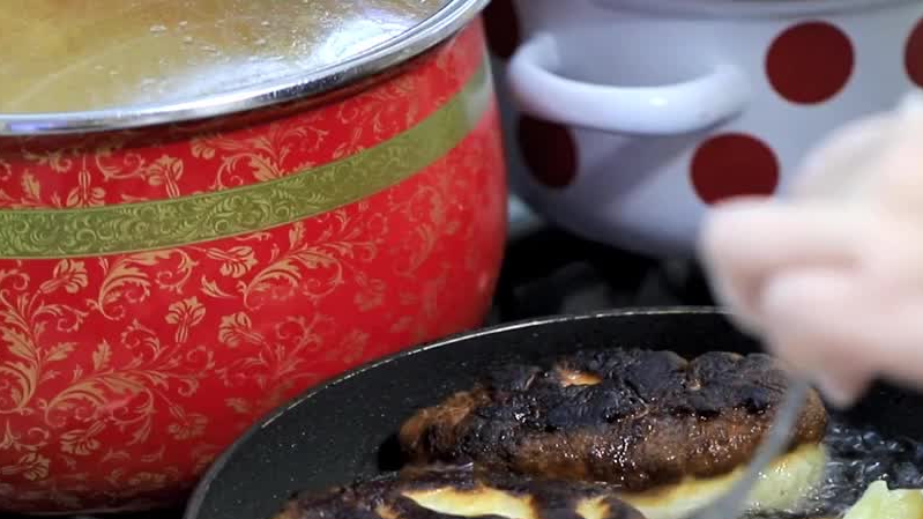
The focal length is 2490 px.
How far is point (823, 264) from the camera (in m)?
0.577
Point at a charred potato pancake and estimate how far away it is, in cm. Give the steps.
Location: (626, 424)
Endpoints: (408, 421), (825, 430)
Size in the image = √((825 - 408)² + (430 - 421)²) = 417 px
Actual size ≈ 13.3 cm
Distance = focal length · actual size / size in the image = 2490 · 13.3 / 417 = 79.4 cm
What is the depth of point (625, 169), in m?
0.975
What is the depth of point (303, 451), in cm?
80.1
